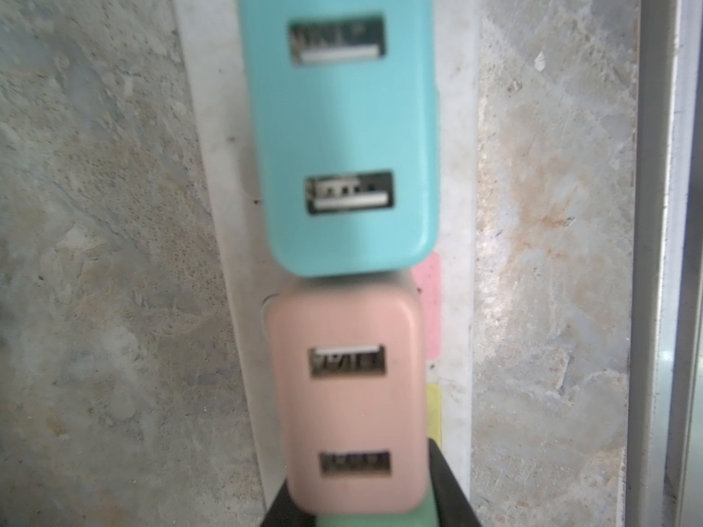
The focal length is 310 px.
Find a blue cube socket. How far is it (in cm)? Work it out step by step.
Pixel: (336, 32)
Edges: (253, 126), (437, 115)
Size in pixels = √((437 − 253)² + (126 − 115)²) = 184 px
True size ≈ 2.5 cm
Depth = focal length × true size ÷ size in pixels = 310 × 2.5 ÷ 184 = 4.2 cm
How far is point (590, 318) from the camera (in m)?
0.133
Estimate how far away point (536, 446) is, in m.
0.148
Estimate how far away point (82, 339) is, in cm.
13.0
